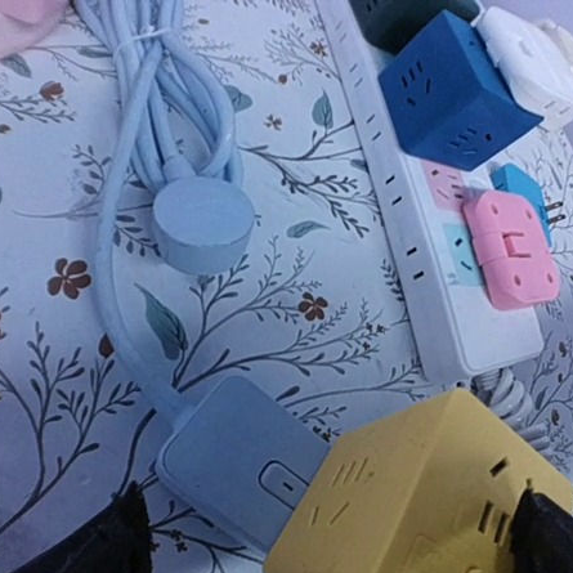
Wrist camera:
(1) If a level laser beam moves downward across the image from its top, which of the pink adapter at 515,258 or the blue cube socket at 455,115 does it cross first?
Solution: The blue cube socket.
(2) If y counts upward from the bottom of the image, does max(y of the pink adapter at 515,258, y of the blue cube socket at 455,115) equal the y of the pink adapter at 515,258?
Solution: No.
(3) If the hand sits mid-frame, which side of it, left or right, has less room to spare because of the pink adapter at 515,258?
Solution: Right.
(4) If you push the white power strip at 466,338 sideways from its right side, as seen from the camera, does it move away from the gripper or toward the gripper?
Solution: Toward the gripper.
